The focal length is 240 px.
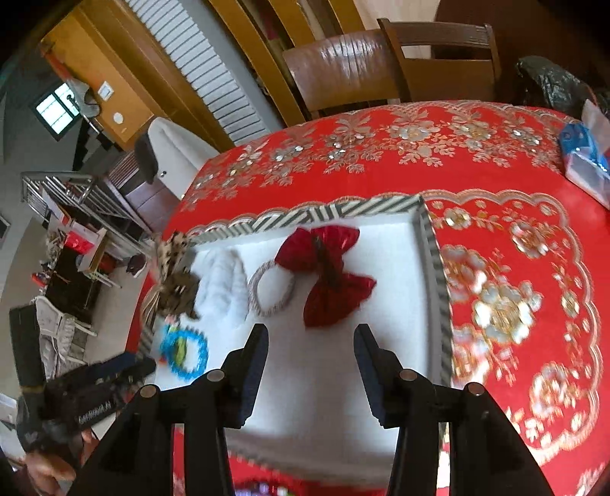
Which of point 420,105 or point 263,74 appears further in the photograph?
point 263,74

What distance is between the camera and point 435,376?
0.450 ft

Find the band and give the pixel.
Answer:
(271, 290)

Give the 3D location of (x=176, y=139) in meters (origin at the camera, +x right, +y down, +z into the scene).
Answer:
(-0.430, -0.431, 0.593)

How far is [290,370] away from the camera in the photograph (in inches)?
7.56

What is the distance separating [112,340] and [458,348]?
2588 mm

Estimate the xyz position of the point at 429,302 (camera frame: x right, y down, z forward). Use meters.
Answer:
(0.099, 0.026, 0.171)

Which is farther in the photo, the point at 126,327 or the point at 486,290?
the point at 126,327

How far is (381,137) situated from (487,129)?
183mm

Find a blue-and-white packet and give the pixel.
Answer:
(586,160)

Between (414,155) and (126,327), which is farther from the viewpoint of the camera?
(126,327)

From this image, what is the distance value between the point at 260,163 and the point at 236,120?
683 mm

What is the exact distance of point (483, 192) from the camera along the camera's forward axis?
7.81 inches

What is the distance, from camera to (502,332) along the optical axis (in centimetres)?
13.8

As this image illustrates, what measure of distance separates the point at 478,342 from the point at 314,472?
16.1 centimetres

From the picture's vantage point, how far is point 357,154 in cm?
29.8

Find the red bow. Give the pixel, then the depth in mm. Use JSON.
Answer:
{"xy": [328, 274], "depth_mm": 202}

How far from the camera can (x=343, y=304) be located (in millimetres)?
188

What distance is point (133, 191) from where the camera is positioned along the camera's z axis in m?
0.722

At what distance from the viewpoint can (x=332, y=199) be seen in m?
0.272
